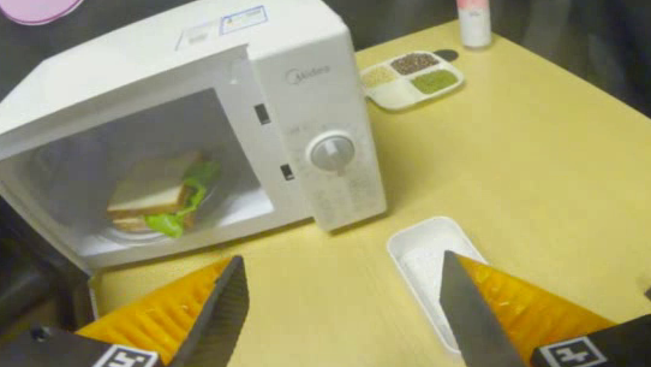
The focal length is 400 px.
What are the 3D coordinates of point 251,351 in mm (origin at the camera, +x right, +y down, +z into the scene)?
(-73, 196, 348)

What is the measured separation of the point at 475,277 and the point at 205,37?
0.317m

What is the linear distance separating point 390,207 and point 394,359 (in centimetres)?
20.1

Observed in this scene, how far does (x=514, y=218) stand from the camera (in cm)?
38.0

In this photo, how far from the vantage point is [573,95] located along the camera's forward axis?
1.563 ft

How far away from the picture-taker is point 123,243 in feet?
1.400

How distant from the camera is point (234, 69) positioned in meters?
0.296

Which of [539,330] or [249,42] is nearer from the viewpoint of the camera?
[539,330]

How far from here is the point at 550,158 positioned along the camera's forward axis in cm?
41.7

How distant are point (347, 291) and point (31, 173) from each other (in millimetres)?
392

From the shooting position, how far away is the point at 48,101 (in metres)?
0.293

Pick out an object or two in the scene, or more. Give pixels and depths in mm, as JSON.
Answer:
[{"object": "microwave", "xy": [219, 69], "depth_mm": 291}, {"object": "white tray", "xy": [425, 253], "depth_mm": 374}, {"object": "small bottle", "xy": [471, 5], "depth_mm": 562}]

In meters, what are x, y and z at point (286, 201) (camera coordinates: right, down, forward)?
(-0.043, 0.023, 0.421)

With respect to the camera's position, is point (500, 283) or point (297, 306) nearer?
point (500, 283)

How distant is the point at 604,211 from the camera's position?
34.0 centimetres

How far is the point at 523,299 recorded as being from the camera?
108 millimetres

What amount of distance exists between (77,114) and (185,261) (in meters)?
0.247

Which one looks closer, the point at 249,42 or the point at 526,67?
the point at 249,42
